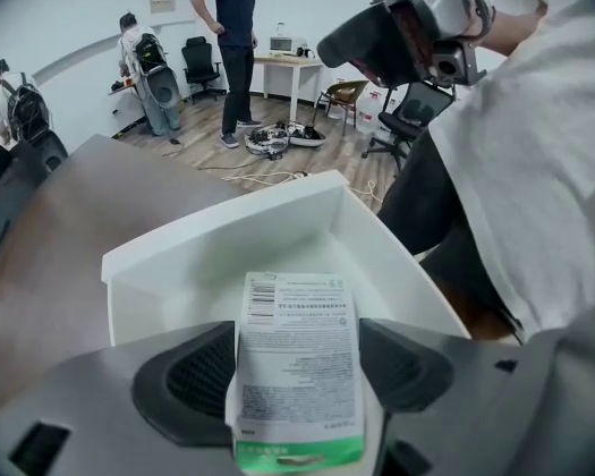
1. How far away from the viewer does the surface at column 329, row 348 sit?
around 9.6 cm
2. How much is the distance from the surface at column 380, row 93 to the container near column 218, row 237?
around 222.9 cm
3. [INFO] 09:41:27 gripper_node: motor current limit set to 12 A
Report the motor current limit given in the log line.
12 A
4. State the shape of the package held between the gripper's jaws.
Flat and rectangular
5. Tell me how far into the scene the container near column 218, row 237 sits, measured from the camera.
around 9.5 cm
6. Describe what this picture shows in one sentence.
A gripper holds a white and green package over a white bin, with people, chairs and a small table in the room behind.
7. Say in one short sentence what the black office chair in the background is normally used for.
It is normally used for sitting on, often at a desk.
